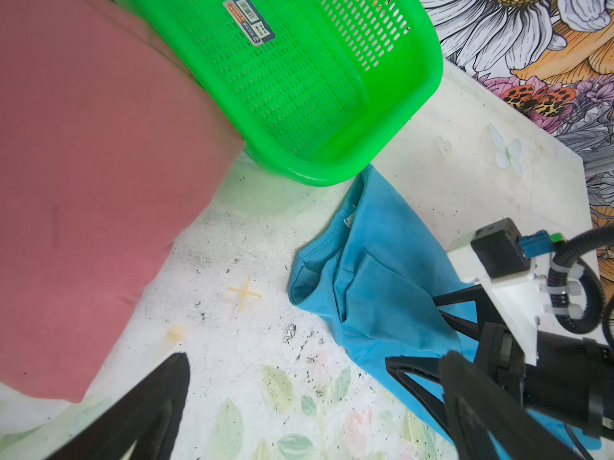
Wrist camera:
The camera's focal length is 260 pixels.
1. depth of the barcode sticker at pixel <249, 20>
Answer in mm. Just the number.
290
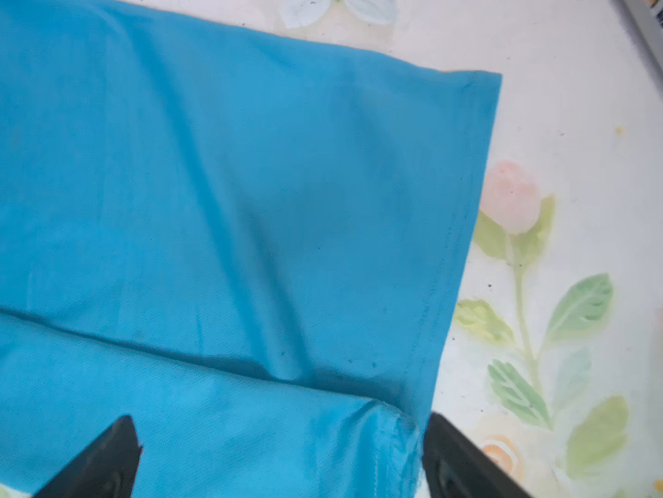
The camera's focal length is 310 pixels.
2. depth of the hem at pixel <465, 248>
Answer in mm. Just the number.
228
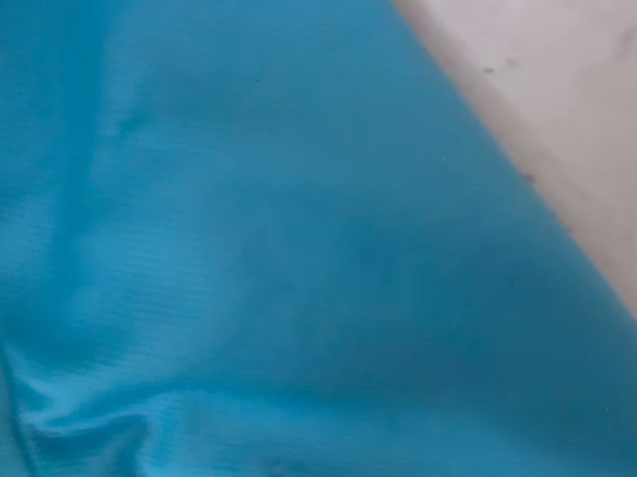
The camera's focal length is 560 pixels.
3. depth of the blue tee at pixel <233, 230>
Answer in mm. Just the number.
135
